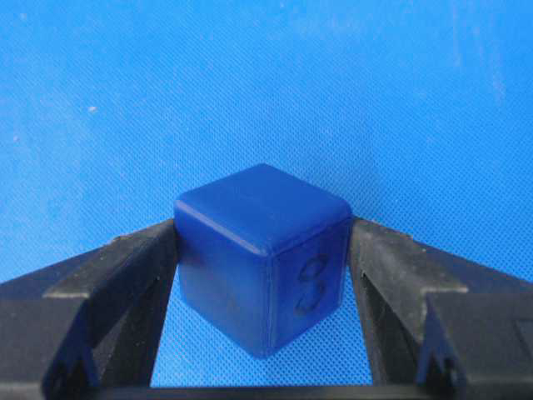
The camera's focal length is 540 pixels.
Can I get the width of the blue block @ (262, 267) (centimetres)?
Around 4.7 cm, I'd say.
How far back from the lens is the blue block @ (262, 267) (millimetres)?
The blue block @ (262, 267) sits about 127 mm away.
